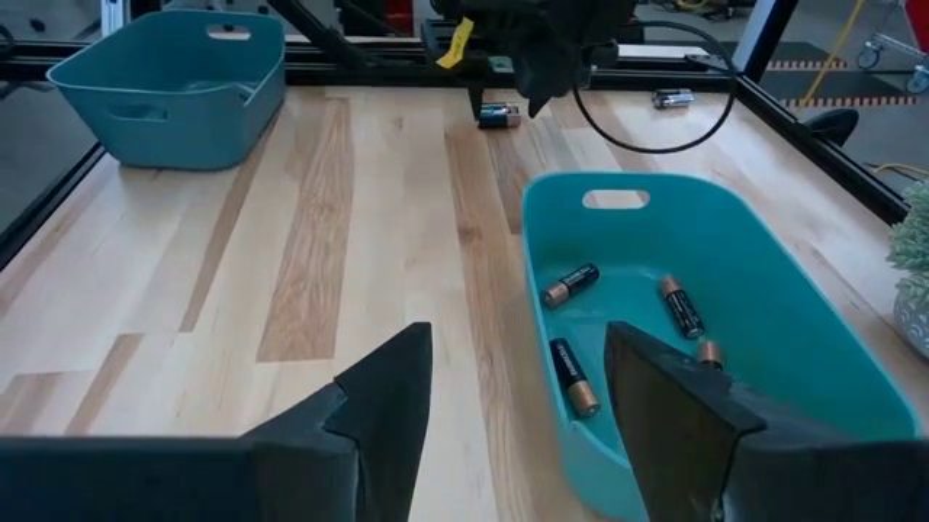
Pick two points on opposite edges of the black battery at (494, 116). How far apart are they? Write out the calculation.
Physical span ~ 4.6 cm
Edges: (479, 116), (520, 116)
Span in the image = 520 - 479 = 41 px
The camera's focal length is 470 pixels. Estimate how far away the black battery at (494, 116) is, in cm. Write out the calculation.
Depth = focal length * physical span / span in the image = 470 * 4.6 / 41 = 52.7 cm
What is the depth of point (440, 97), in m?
0.568
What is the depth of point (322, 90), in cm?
56.4
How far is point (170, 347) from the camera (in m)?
0.286
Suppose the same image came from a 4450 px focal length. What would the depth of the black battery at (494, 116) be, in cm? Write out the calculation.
Depth = focal length * physical span / span in the image = 4450 * 4.6 / 41 = 499.3 cm
